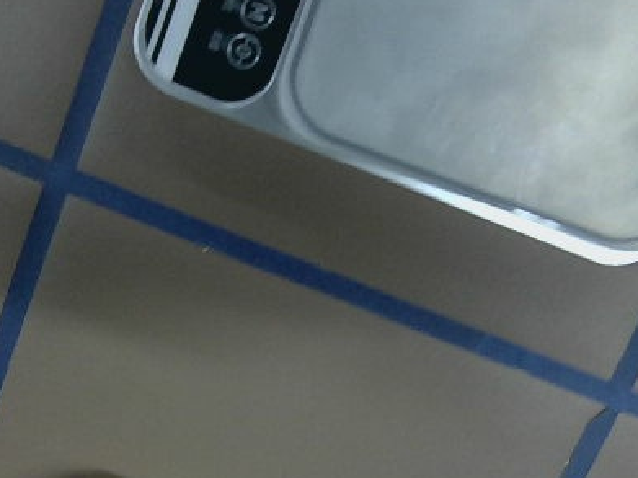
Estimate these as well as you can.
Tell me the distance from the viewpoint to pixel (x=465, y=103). roughly 0.259m
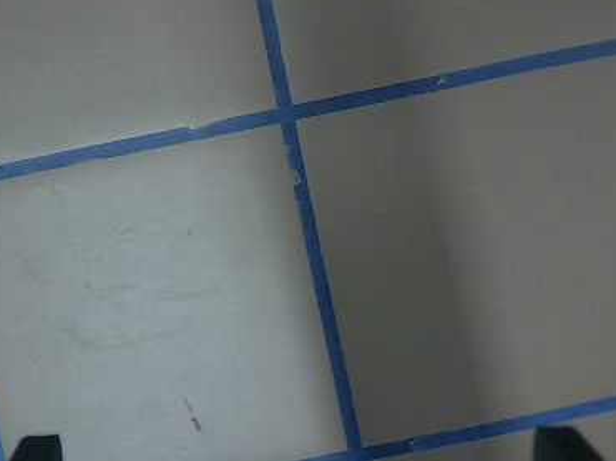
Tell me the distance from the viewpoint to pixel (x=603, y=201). roughly 0.530m
